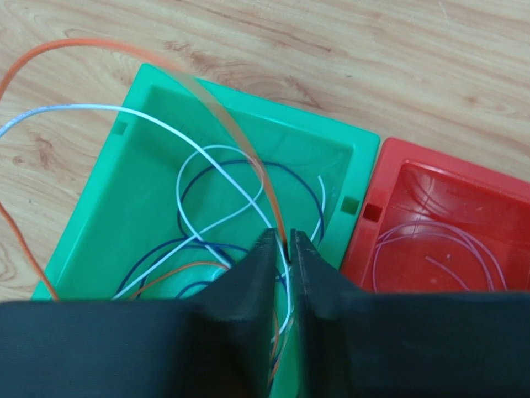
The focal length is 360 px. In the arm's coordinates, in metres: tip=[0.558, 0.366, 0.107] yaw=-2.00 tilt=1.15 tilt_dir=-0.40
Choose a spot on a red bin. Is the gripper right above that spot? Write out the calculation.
Red bin: pixel (518, 186)
Where the gripper would land: (294, 257)
Error right in the picture ≈ 0.097 m
Error up in the picture ≈ 0.019 m
Picture right, in the arm's axes = (cos(yaw), sin(yaw)) = (cos(-2.00), sin(-2.00)) = (-0.416, -0.909)
Picture up, in the arm's axes = (-sin(yaw), cos(yaw)) = (0.909, -0.416)
Move = error right × picture right + error up × picture up = 0.097 × (-0.416, -0.909) + 0.019 × (0.909, -0.416) = (-0.023, -0.096) m
New position = tip + move = (0.558, 0.366) + (-0.023, -0.096) = (0.535, 0.270) m
Distance to move = √((-0.023)² + (-0.096)²) = 0.099 m
Lined up (within 0.02 m)? 0.099 ≥ 0.02, so no
